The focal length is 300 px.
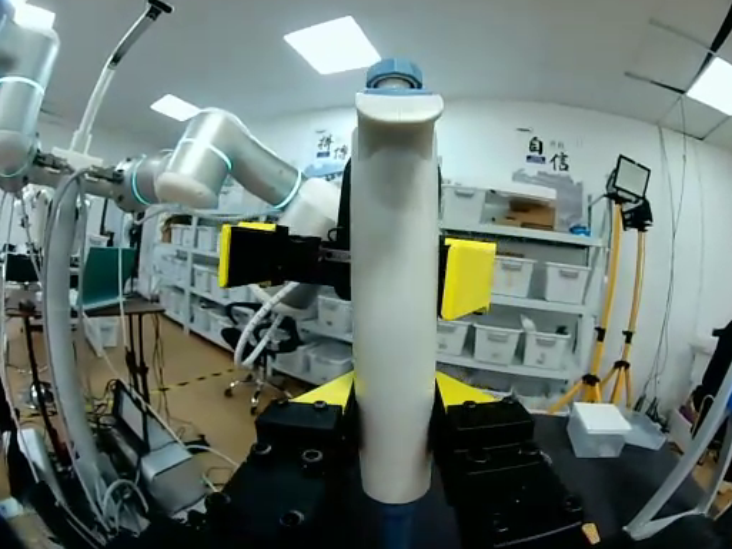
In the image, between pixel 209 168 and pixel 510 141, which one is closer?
pixel 209 168

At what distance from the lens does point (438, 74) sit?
199.9cm

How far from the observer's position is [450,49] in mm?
1643

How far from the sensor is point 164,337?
2689 millimetres

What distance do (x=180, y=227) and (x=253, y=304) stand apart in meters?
1.959

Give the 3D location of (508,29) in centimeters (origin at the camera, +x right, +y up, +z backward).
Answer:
(85.2, 155.7, -126.2)

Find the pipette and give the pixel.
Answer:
(394,290)

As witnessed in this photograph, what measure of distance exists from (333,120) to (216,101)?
148.9cm

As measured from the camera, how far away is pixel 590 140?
178.7cm

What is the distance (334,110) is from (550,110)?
211.4cm

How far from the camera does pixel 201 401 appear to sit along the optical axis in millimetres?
1705

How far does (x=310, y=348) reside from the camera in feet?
7.356

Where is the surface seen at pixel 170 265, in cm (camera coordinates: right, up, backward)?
(-254.6, 9.0, -331.0)

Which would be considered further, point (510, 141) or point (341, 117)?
point (341, 117)

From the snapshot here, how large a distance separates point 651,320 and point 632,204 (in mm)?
982

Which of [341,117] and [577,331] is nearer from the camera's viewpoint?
[577,331]

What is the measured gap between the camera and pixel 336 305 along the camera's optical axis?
6.821 feet

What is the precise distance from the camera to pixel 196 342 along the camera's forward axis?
109.88 inches
